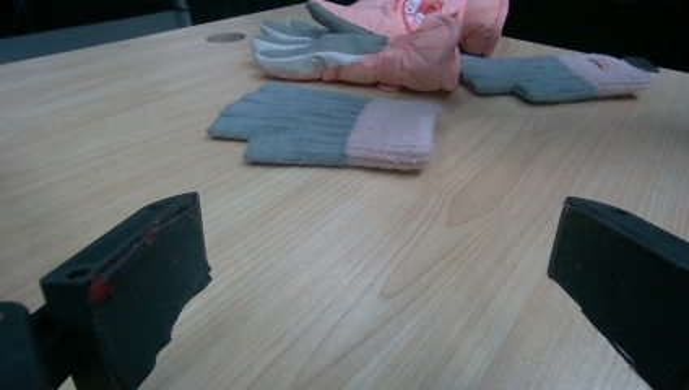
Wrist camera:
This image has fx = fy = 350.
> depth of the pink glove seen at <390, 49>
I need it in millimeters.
Roughly 303 millimeters from the viewpoint.
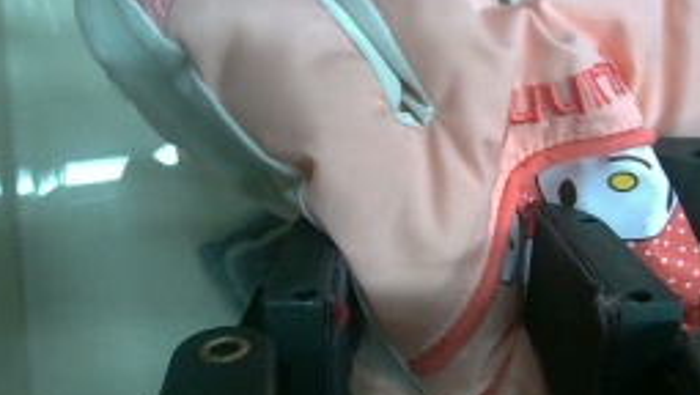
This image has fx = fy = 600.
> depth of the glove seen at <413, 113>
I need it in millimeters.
Roughly 88 millimeters from the viewpoint.
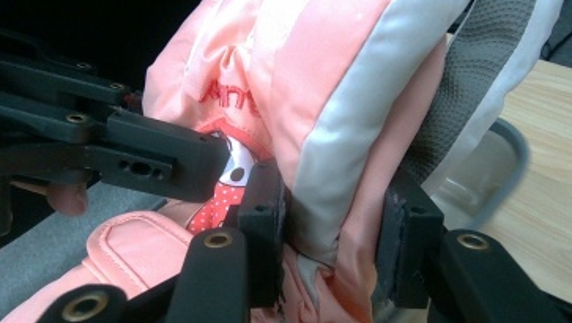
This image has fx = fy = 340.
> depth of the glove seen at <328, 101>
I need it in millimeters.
Roughly 71 millimeters from the viewpoint.
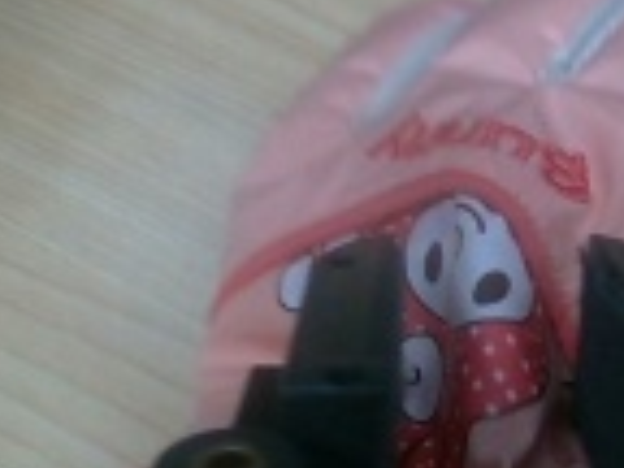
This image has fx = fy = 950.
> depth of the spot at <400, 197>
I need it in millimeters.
Roughly 126 millimeters from the viewpoint.
